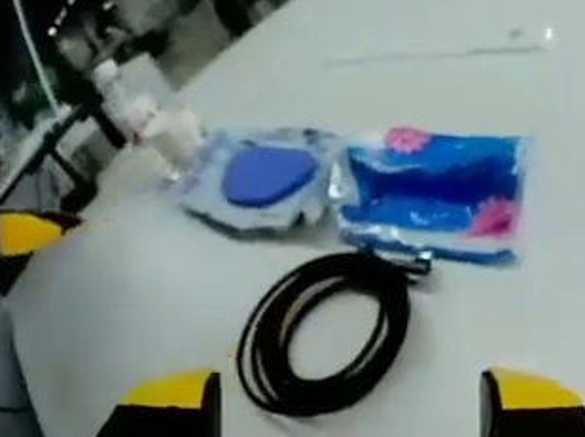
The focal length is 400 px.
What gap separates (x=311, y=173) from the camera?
34.6 centimetres

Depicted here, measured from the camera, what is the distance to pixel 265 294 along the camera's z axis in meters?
0.263

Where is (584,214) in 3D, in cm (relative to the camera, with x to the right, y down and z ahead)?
(16.9, 0.0, 19.0)

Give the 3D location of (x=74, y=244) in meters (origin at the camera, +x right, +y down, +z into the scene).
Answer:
(-0.344, 0.046, 0.566)

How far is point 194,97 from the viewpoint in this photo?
2.466ft

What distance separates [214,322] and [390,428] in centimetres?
16.0

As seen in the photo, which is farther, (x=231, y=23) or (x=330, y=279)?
(x=231, y=23)

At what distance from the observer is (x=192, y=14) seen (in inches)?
162.60

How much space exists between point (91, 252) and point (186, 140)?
227mm

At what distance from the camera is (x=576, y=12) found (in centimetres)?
32.1

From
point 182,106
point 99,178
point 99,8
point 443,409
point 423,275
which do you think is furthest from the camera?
point 99,8

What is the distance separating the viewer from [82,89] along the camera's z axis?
0.750 m

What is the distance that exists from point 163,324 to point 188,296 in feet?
0.109

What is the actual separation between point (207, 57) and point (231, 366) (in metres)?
4.562

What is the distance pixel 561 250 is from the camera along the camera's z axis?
18.6 centimetres

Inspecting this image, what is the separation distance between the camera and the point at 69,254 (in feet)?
1.827

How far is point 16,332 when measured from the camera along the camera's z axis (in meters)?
0.497

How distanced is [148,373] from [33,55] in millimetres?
588

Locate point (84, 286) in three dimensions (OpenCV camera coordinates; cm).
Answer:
(-26.5, 8.8, 45.4)

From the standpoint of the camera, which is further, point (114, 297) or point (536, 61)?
point (114, 297)

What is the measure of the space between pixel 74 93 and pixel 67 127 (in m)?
0.083

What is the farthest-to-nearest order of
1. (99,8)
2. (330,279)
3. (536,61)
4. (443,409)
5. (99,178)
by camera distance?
1. (99,8)
2. (99,178)
3. (536,61)
4. (330,279)
5. (443,409)

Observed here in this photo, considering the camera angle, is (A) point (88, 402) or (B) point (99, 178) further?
(B) point (99, 178)
